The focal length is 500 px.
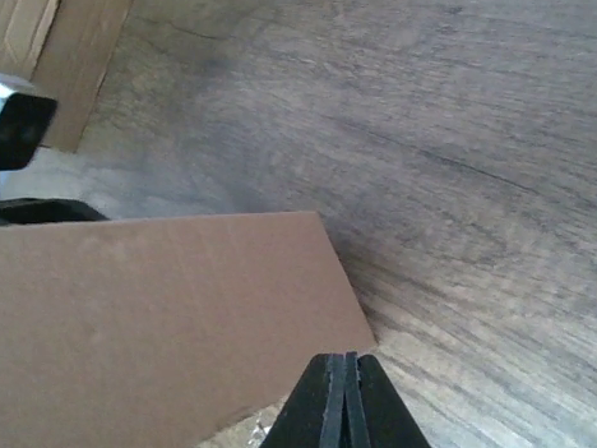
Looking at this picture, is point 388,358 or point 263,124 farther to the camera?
point 263,124

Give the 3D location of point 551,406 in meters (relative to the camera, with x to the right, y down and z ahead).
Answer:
(0.078, 0.056, 0.149)

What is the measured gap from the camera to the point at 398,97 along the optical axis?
0.216 metres

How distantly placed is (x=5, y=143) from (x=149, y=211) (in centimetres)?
11.3

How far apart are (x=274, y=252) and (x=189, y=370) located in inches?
2.29

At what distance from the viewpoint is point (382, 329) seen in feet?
0.649

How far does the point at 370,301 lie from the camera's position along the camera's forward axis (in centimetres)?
20.4

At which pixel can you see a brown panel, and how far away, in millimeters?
(121,331), 129 millimeters

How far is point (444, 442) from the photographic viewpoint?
17.1cm

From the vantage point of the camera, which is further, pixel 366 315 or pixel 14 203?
pixel 14 203

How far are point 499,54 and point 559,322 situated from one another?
0.339ft

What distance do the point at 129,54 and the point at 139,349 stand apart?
0.363 metres

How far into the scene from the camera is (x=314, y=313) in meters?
0.181

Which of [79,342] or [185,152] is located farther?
[185,152]

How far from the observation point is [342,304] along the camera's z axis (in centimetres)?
19.6

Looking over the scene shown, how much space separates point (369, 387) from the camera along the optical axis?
0.076 m

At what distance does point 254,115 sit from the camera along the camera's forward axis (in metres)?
0.287

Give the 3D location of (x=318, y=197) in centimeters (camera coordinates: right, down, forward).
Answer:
(1.0, -1.3, 23.8)
